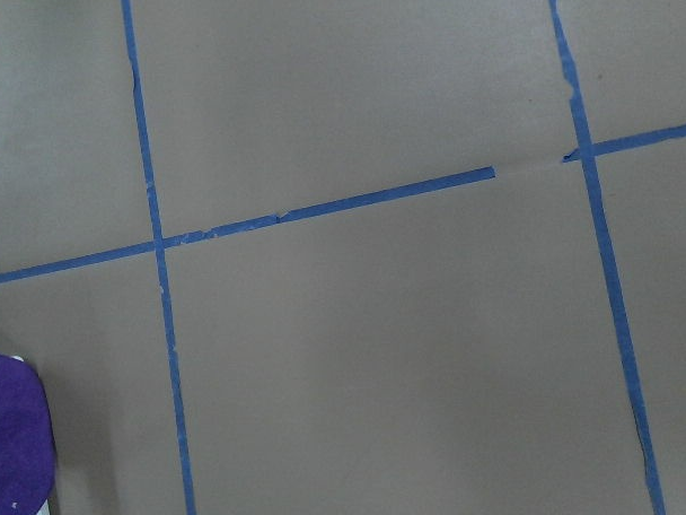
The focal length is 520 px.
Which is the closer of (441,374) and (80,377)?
(441,374)

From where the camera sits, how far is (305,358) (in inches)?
18.40

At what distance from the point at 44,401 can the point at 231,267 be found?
250 mm

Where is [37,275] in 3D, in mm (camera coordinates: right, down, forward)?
(-322, 18, 552)

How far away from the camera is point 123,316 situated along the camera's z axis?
0.521 m

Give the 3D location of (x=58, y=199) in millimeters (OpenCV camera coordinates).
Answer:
(-300, -61, 551)

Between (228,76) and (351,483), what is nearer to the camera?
(351,483)

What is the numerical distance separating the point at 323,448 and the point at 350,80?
329 mm

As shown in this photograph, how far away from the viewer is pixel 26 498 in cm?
49.8

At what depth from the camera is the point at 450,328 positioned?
435 mm

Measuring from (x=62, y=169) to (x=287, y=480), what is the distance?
0.391 meters

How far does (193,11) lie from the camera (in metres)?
0.520

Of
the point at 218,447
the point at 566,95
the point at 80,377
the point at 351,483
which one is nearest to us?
the point at 566,95

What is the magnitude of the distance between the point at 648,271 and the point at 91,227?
513 millimetres

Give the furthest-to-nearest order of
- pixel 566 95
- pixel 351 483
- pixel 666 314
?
1. pixel 351 483
2. pixel 566 95
3. pixel 666 314

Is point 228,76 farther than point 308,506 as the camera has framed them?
Yes

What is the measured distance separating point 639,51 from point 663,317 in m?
0.209

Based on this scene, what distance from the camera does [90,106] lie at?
0.547m

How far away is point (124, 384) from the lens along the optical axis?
0.516m

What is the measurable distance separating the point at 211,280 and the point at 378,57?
0.841 ft

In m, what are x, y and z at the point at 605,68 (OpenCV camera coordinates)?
(0.209, -0.151, 0.415)

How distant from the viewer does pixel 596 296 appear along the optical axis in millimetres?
407

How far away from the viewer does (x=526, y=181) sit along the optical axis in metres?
0.426
